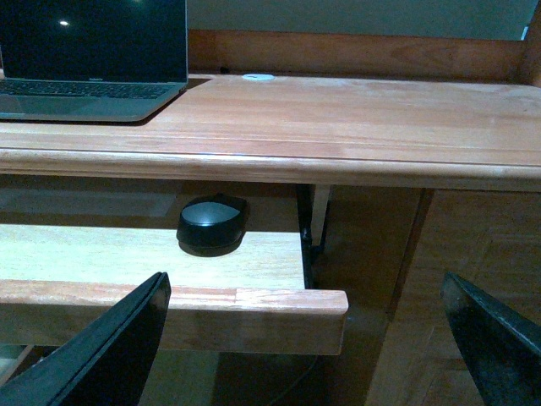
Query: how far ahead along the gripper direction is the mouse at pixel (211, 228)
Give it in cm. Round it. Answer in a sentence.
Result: Along where the gripper points, the separation between its tips and the mouse at pixel (211, 228) is 17 centimeters.
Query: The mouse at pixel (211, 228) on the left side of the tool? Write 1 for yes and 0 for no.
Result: 1
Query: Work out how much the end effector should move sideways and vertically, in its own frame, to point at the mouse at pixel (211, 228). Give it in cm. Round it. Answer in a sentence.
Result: It's 6 centimeters left and 9 centimeters down in the gripper's frame.
